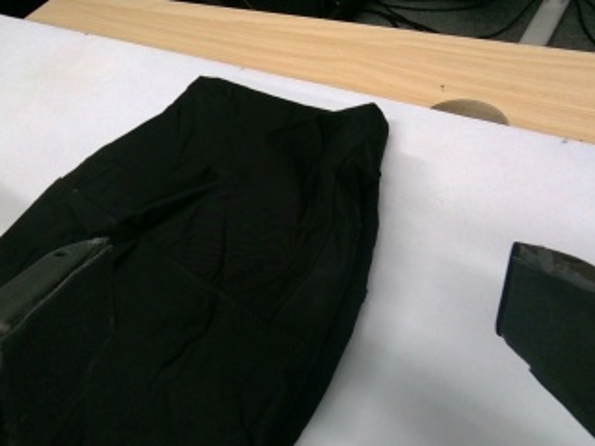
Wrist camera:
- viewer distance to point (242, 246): 0.179 m.
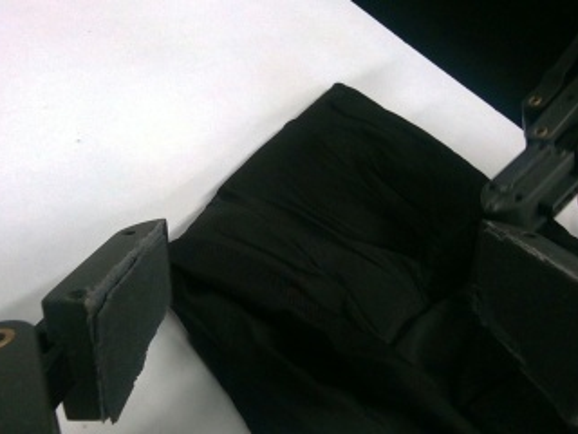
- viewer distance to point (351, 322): 0.156 m.
